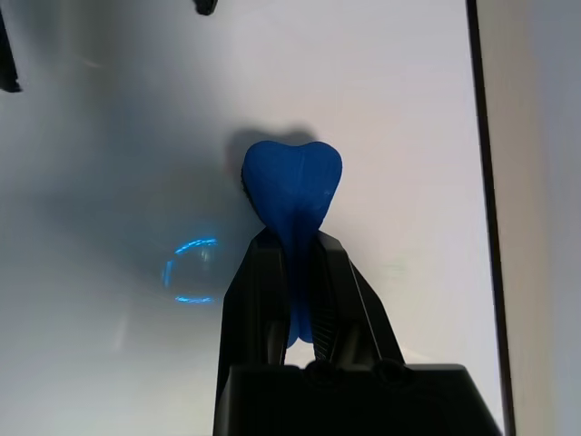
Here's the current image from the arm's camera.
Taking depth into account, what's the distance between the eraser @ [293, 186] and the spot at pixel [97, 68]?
about 98 mm
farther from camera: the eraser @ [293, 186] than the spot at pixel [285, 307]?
yep
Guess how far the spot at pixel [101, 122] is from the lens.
about 151 mm
